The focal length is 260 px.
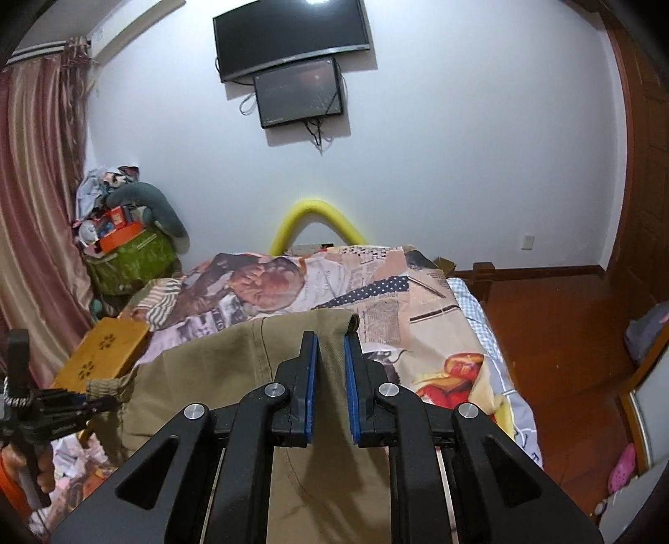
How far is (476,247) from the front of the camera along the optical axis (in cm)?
131.1

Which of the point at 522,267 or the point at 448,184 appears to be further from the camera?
the point at 522,267

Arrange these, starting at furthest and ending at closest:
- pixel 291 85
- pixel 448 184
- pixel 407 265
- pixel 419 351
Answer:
pixel 448 184 > pixel 291 85 > pixel 407 265 > pixel 419 351

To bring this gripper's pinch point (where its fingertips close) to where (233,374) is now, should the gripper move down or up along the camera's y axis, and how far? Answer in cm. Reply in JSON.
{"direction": "down", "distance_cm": 2.5}

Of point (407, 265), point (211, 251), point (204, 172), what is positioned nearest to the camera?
point (407, 265)

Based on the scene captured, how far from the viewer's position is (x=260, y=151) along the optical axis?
3.910ft

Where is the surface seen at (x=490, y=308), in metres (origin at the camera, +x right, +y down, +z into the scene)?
(0.885, 0.167, 1.196)

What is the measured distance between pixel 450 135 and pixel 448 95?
0.21 meters

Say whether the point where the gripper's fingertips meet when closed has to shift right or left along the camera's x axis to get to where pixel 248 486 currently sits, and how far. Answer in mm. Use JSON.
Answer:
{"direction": "left", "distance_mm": 19}

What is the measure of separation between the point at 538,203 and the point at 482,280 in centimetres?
94.6

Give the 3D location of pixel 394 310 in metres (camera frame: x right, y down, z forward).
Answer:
(0.122, 0.060, 0.459)

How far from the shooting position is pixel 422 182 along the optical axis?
3.826ft

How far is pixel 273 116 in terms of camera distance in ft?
3.34

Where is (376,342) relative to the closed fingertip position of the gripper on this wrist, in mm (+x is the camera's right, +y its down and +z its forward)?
(87, 80, 320)

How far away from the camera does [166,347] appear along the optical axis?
1.743 ft

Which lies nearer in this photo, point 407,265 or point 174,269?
point 407,265

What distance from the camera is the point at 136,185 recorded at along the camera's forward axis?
118.2 cm

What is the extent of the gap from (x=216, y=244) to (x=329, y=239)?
72.4 cm

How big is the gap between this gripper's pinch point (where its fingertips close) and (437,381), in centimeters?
27.6

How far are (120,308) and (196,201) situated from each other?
3.212 feet

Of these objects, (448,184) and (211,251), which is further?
(211,251)

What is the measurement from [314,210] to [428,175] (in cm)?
61.4

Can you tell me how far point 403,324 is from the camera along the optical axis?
1.426ft

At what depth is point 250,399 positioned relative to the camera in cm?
7.1

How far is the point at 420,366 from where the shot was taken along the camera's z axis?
14.45 inches

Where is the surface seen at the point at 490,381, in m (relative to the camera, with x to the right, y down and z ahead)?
(0.245, 0.155, 0.308)

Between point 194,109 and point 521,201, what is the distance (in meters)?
1.90
